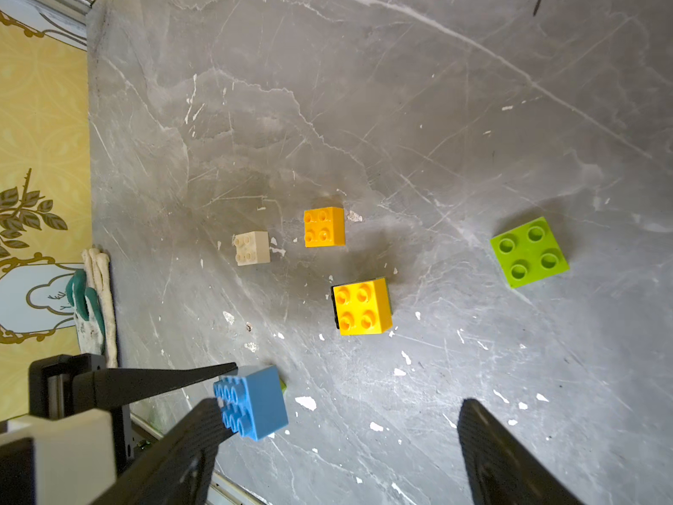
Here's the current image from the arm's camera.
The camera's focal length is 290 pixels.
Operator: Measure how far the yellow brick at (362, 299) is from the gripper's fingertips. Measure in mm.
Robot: Distance is 98 mm.
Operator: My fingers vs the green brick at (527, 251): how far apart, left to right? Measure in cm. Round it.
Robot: 12 cm to the right.
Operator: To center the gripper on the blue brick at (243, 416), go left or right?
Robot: That's left.
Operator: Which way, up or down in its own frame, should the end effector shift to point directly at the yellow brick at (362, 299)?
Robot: It's down in the gripper's frame.
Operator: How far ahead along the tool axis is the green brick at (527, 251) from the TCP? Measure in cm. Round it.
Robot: I'd say 9 cm.
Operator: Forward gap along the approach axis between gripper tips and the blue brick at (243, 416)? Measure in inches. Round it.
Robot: Around 2 in to go.
